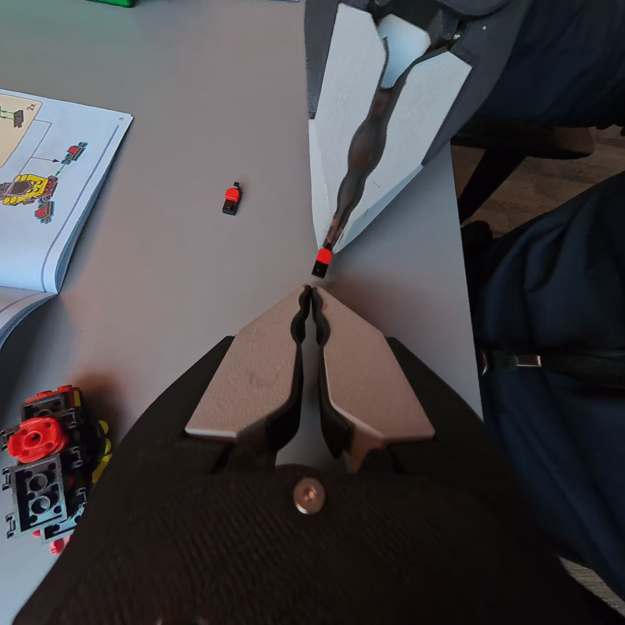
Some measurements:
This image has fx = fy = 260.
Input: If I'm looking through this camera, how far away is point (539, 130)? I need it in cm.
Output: 30.0
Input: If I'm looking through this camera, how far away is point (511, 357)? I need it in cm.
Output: 19.0
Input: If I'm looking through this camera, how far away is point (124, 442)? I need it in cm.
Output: 6.2
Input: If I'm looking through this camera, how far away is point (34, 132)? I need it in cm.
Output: 16.9
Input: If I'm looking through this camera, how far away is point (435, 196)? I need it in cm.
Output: 19.9
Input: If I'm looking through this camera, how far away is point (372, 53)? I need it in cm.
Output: 11.4
